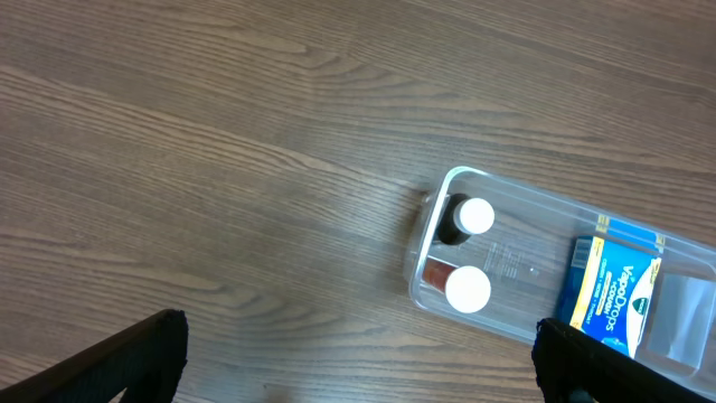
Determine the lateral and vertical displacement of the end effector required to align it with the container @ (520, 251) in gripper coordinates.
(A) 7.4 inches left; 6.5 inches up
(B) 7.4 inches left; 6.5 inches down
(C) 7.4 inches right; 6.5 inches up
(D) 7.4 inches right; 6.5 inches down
D
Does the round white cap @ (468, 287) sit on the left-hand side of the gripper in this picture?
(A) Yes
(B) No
B
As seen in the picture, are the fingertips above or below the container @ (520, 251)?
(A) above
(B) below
B
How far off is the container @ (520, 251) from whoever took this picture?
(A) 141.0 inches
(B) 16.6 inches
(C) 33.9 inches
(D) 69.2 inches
B
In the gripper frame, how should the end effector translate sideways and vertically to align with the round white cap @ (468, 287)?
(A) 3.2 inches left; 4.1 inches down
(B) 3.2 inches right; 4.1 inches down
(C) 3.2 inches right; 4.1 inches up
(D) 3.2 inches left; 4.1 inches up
B
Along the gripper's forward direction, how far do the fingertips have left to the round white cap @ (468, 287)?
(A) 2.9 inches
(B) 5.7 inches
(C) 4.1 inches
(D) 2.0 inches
B
